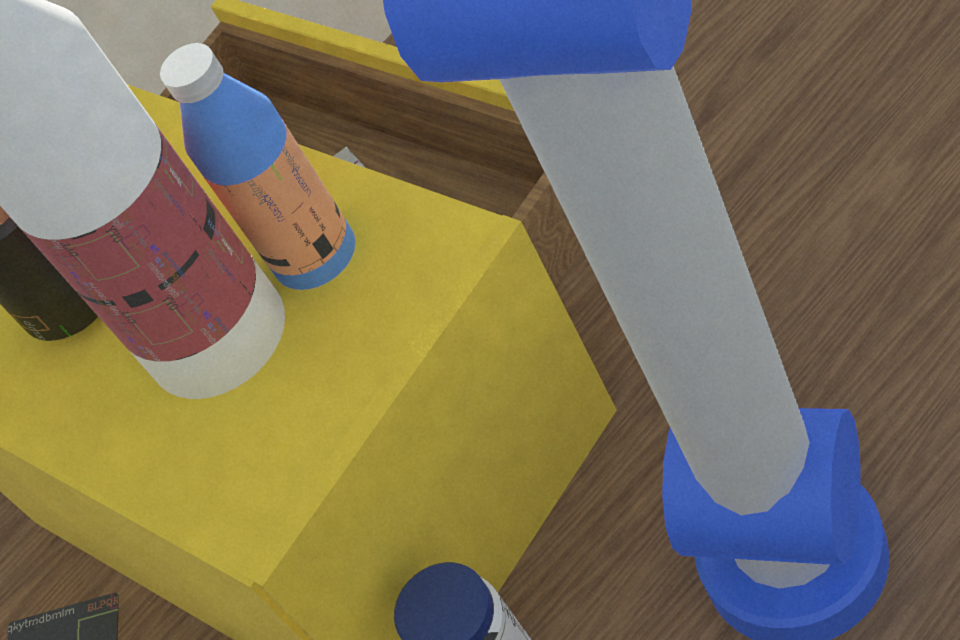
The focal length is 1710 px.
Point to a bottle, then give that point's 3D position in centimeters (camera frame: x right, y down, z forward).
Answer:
(258,171), at (-11.9, -8.0, 92.0)

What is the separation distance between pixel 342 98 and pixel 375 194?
0.588 feet

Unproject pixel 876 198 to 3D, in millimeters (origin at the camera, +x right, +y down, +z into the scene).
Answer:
(271, -83, 1164)

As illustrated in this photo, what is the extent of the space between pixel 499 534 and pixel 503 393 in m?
0.10

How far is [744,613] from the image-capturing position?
986 mm

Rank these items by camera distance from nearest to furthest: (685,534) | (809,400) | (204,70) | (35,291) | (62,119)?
(62,119)
(204,70)
(685,534)
(35,291)
(809,400)

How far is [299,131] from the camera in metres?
1.22

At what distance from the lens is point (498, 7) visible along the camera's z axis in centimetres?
59.7

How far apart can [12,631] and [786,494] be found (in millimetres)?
584

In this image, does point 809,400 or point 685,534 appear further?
point 809,400

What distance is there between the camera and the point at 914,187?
3.802 ft

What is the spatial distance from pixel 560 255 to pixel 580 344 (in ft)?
0.19

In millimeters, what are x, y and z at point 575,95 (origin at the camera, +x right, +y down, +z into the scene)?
(36, -84, 642)

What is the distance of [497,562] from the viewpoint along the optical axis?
1.07 m

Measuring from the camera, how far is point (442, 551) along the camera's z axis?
102.0cm

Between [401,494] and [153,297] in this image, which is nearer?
[153,297]

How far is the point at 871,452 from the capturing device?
1.06m

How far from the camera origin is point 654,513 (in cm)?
108.3
